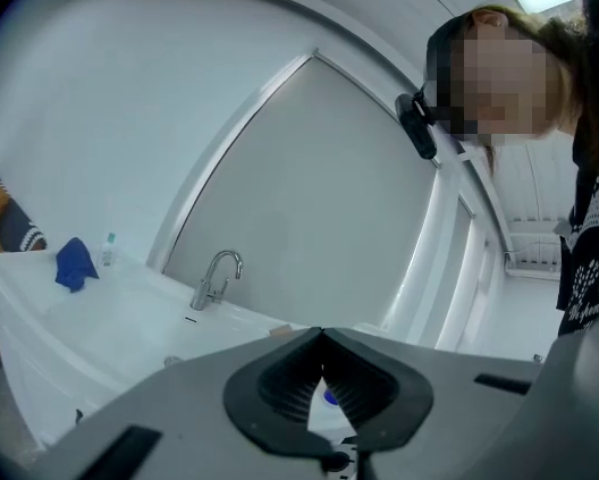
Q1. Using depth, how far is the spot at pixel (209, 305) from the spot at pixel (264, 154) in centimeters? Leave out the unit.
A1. 77.9

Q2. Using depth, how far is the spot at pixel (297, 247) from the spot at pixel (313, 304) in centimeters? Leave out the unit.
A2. 35.0

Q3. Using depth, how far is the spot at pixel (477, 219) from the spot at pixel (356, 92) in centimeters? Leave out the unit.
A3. 214.0

